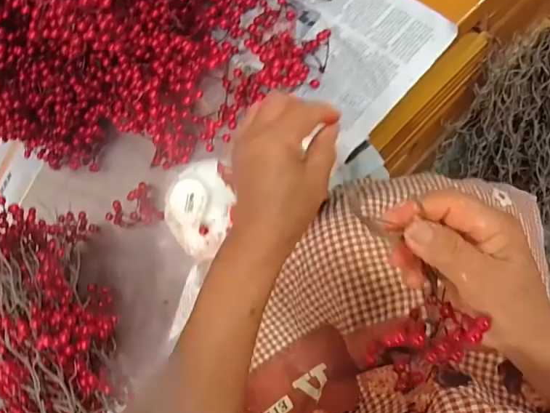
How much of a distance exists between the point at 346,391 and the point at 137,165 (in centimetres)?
39.2

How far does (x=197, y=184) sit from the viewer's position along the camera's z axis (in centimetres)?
46.9

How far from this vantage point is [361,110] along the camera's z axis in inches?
18.40

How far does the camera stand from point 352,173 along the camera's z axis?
0.645m

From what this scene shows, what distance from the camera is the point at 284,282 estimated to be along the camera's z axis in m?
0.516

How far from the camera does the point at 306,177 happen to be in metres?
0.325

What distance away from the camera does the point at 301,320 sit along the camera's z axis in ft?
1.676

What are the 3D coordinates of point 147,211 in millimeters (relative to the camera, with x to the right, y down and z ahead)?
(-160, 3, 545)

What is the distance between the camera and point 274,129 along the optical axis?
318 mm

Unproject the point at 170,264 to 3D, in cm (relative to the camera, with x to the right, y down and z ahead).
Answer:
(-12.7, 6.8, 53.1)

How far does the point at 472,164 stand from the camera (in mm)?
760

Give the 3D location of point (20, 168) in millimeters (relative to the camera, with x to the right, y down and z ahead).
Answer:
(-457, -82, 709)

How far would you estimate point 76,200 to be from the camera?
62.2 centimetres
